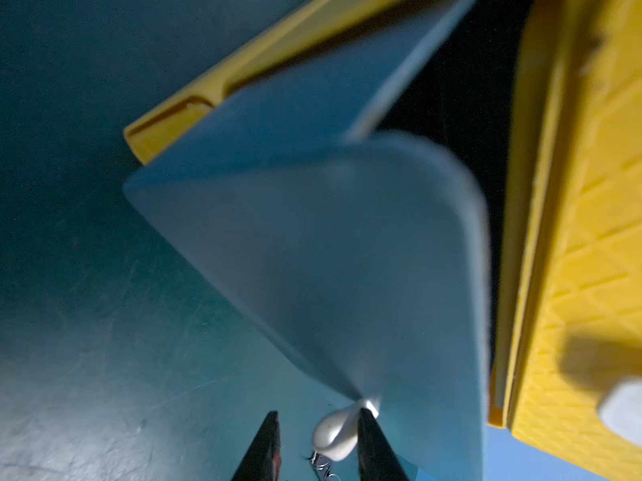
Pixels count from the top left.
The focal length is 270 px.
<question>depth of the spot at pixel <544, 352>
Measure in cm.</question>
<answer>8</answer>
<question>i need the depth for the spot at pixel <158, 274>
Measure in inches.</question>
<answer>5</answer>
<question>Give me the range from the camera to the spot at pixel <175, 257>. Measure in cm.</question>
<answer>14</answer>
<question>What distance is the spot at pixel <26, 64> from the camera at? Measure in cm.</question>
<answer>10</answer>
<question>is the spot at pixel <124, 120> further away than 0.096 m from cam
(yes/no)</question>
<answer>yes</answer>
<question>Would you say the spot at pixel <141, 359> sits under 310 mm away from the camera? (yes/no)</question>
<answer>yes</answer>
